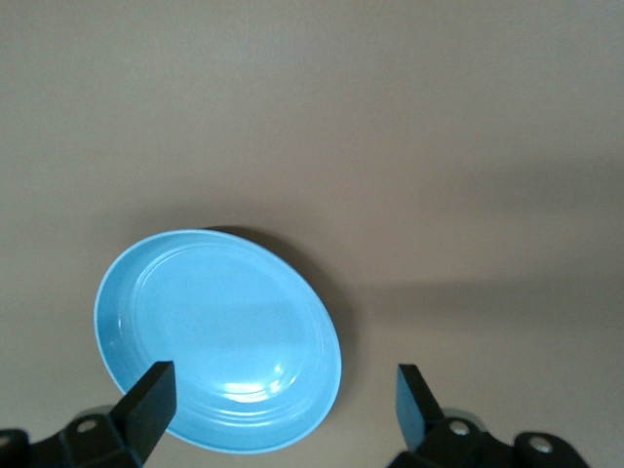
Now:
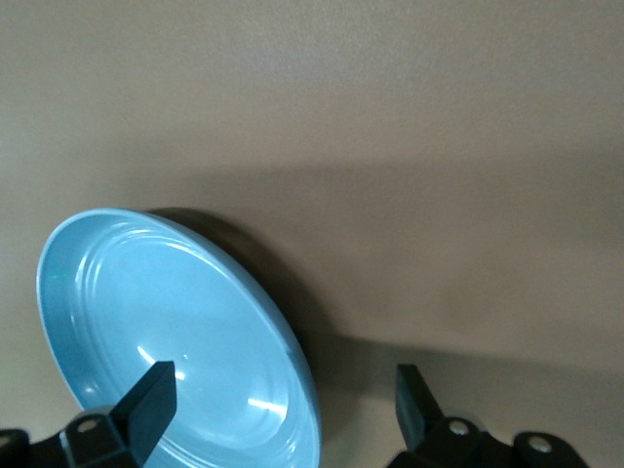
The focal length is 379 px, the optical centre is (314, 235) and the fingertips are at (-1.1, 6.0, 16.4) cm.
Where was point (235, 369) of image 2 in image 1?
[264, 343]
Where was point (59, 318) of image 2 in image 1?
[109, 326]
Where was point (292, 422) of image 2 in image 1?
[311, 372]
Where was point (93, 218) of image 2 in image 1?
[152, 242]
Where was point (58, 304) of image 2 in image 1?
[109, 315]
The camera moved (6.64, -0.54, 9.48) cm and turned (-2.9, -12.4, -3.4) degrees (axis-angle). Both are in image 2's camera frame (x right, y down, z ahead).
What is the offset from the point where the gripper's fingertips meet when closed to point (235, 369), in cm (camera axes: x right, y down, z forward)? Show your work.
Same point in image 1: (264, 343)
Lens distortion: small
Corrected for the turn = (264, 343) rotated by (2.9, 12.4, 3.4) degrees = (341, 321)
Disparity in x = 341 - 235 = 106 px
Pixels from centre = 341 - 314 = 27 px
Depth = (focal length * move right - pixels from centre * move ahead) / disparity = (379 * 6.64 - 27 * 9.48) / 106 = (2516.56 - 255.96) / 106 = 2260.6 / 106 = 21.3 cm
Right of the camera = (x - centre x) * depth / focal length = (235 - 314) * 21.3 / 379 = -4.4 cm
Down from the camera = (y - centre y) * depth / focal length = (369 - 235) * 21.3 / 379 = 7.5 cm
Offset = (right, down, depth) - fingertips = (-4.4, 7.5, 21.3) - (-1.1, 6.0, 16.4) = (-3.3, 1.5, 4.9) cm
Would the fingertips close on that exact spot? no
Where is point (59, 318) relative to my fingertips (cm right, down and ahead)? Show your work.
Same point in image 1: (109, 326)
Lens distortion: small
Corrected for the turn = (109, 326) rotated by (2.9, 12.4, 3.4) degrees = (203, 290)
Disparity in x = 203 - 59 = 144 px
Pixels from centre = 203 - 314 = -111 px
Depth = (focal length * move right - pixels from centre * move ahead) / disparity = (379 * 6.64 - (-111) * 9.48) / 144 = (2516.56 - (-1052.28)) / 144 = 3568.84 / 144 = 24.8 cm
Right of the camera ~ -16.9 cm
Down from the camera ~ 5.5 cm
Offset = (right, down, depth) - fingertips = (-16.9, 5.5, 24.8) - (-1.1, 6.0, 16.4) = (-15.8, -0.5, 8.4) cm
Would the fingertips close on that exact spot? no
